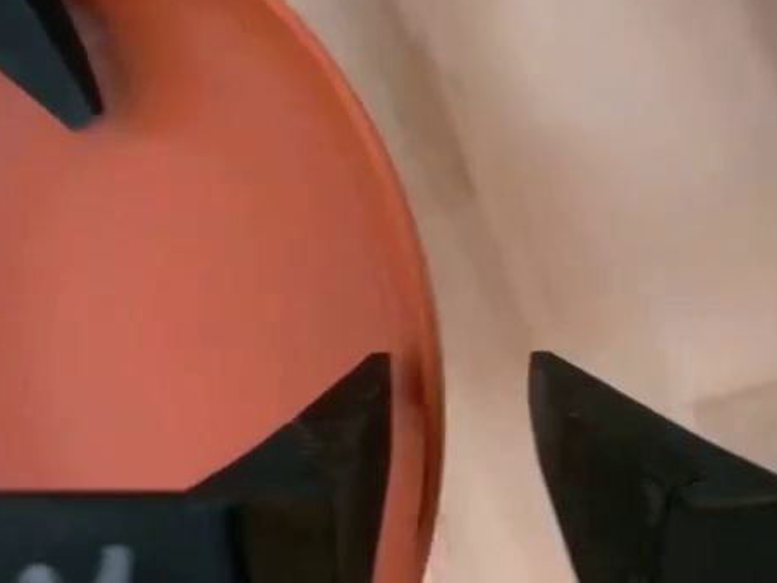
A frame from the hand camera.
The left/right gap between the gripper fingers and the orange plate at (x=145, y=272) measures 9 cm left.
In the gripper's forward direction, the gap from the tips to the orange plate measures 5 cm.
